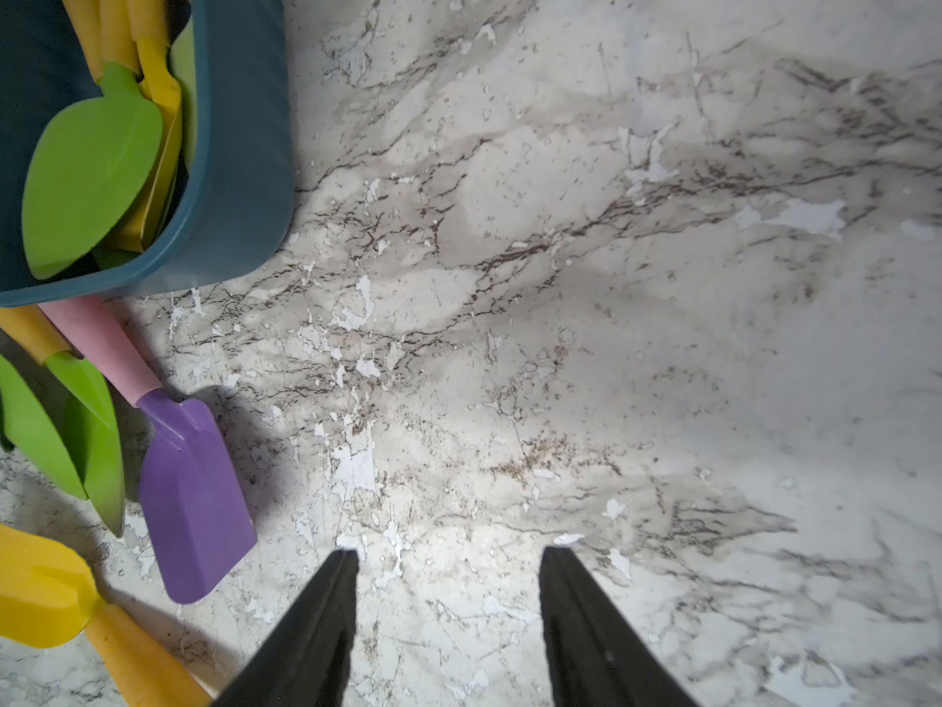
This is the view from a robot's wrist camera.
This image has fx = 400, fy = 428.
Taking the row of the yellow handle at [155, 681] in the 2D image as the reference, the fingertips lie above it.
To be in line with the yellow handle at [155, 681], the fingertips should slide 143 mm to the left.
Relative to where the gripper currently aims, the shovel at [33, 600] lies 258 mm to the left and 155 mm down.
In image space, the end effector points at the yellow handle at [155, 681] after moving down.
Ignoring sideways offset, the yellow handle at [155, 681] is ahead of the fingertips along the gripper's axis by 44 mm.
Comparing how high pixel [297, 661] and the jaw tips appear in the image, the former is lower.
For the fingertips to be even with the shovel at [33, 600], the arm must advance 93 mm.
